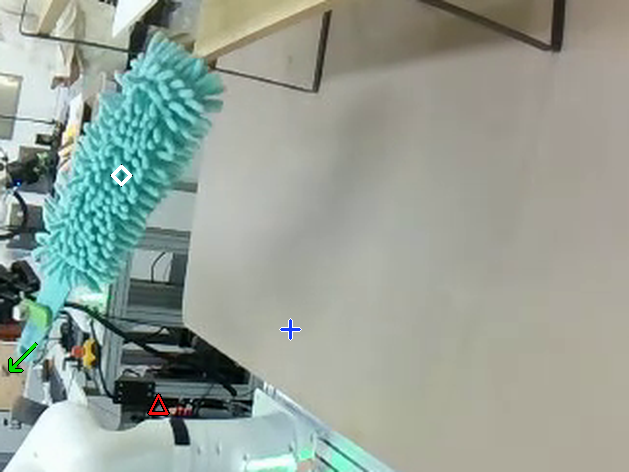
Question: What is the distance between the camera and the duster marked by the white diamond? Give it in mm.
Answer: 633 millimetres or so.

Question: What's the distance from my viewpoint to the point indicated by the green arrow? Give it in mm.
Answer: Close to 3211 millimetres.

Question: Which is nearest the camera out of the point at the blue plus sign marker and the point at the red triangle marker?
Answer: That's the point at the blue plus sign marker.

